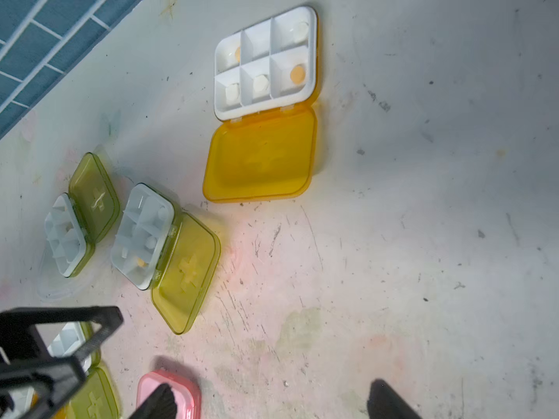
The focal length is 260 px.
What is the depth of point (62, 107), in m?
0.39
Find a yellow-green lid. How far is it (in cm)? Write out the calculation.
Location: (189, 257)
Opposite edges: (165, 320), (203, 225)
Span in the image = sqrt((203 - 165)**2 + (320 - 225)**2) = 102 px
Physical span ~ 10.2 cm
Distance from the camera = focal length * physical span / span in the image = 260 * 10.2 / 102 = 26.0 cm
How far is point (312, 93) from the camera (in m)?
0.20
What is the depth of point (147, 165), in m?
0.31
